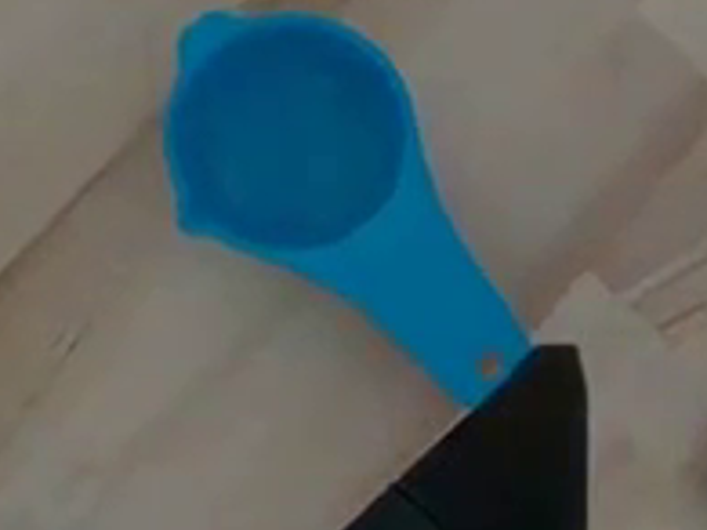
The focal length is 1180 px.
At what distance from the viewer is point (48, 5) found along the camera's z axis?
394 mm

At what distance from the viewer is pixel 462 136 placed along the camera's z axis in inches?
15.55

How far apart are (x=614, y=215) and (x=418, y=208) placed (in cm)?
8.0

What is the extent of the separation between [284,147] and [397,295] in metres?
0.058

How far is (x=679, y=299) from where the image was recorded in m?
0.395

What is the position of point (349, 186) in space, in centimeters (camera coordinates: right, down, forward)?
(0.0, -2.4, 36.5)

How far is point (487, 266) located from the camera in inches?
15.54

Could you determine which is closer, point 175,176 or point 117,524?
point 175,176

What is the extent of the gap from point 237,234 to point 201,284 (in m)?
0.044

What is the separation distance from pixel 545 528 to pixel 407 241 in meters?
0.286

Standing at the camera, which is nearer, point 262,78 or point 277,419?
point 262,78

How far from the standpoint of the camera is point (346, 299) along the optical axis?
1.293 ft

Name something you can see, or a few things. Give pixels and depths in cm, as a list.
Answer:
- light blue cup [295,139]: 37.2 cm

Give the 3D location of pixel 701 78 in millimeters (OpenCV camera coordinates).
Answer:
(122, -66, 396)

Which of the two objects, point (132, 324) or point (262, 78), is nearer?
point (262, 78)

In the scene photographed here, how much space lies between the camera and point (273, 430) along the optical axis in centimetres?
39.3

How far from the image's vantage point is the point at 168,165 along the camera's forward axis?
1.292 ft

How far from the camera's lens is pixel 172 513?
39.3cm
